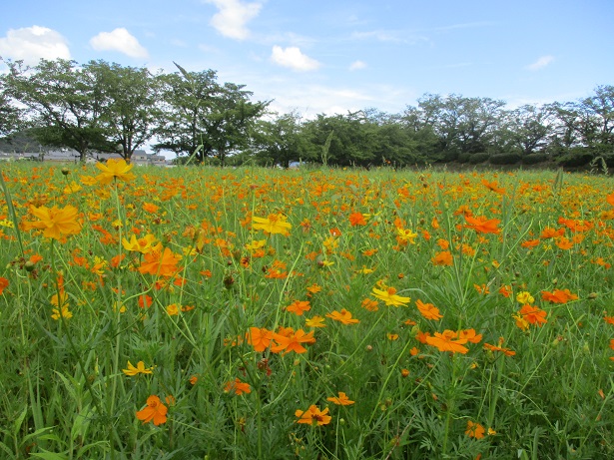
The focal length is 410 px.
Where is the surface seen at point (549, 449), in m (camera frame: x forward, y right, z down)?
(0.85, 0.50, 0.45)

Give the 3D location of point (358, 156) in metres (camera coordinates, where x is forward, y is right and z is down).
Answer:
(24.23, 3.06, -4.36)

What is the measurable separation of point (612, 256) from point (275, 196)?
6.08ft

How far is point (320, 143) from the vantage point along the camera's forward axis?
24016 millimetres

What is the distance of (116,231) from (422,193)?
74.0 inches

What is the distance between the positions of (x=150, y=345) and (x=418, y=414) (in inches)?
22.3

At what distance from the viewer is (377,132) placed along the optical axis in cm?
2778

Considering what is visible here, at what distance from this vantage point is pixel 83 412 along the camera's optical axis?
67cm

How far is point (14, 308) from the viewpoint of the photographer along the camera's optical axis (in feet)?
3.84

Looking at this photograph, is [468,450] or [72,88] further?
[72,88]

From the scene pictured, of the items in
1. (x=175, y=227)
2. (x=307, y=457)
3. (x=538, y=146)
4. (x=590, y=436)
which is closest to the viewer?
(x=307, y=457)

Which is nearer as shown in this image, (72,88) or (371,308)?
(371,308)

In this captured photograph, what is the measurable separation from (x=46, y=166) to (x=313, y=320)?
667cm

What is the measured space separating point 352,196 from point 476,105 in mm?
41008

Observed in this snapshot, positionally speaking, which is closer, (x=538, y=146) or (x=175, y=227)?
(x=175, y=227)

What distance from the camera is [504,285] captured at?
3.67 ft

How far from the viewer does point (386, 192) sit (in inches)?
80.4

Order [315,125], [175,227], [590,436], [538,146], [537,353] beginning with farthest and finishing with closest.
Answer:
[538,146] → [315,125] → [175,227] → [537,353] → [590,436]

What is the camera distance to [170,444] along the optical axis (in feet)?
2.42

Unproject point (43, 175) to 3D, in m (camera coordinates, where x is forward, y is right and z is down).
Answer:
(3.99, -2.56, -0.53)

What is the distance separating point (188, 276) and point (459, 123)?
1618 inches

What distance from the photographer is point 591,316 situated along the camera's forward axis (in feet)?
4.36

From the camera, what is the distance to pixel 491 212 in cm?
269
